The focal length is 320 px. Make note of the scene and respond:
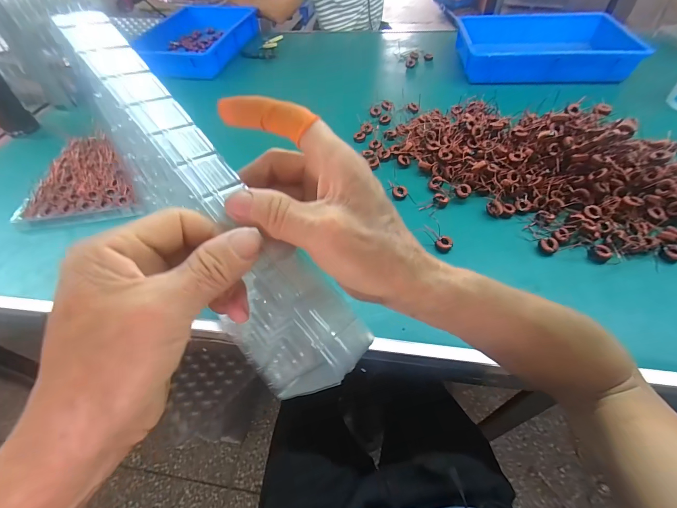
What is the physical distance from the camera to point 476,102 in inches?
28.53

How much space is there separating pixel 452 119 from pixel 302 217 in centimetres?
68.9

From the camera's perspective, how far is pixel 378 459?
0.55 meters

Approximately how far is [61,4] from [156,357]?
1193 mm

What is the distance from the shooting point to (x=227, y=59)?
103.9 centimetres

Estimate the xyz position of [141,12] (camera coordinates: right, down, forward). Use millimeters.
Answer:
(-841, -1029, 1353)

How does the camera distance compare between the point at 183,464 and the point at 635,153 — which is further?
the point at 183,464

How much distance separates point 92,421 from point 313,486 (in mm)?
378

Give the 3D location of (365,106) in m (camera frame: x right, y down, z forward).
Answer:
(0.068, -0.370, 0.793)

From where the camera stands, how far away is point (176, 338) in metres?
0.14

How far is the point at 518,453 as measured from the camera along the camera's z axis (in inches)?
36.66

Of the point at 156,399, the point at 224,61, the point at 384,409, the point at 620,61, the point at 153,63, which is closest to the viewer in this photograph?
the point at 156,399

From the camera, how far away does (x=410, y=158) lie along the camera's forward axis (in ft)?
2.12

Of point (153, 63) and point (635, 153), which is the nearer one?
point (635, 153)

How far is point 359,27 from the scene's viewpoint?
1.16 m

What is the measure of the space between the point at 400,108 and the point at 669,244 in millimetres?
568

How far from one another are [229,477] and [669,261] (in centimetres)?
113.2

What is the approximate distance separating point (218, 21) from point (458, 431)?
1.50 metres

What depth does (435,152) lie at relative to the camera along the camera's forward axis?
24.13 inches

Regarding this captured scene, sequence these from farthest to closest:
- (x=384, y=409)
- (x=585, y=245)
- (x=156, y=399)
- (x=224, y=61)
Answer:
(x=224, y=61), (x=384, y=409), (x=585, y=245), (x=156, y=399)

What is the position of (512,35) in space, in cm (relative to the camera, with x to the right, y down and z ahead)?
(44.6, -56.0, 80.7)

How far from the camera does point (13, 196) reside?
2.270 ft

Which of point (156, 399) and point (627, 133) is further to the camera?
point (627, 133)
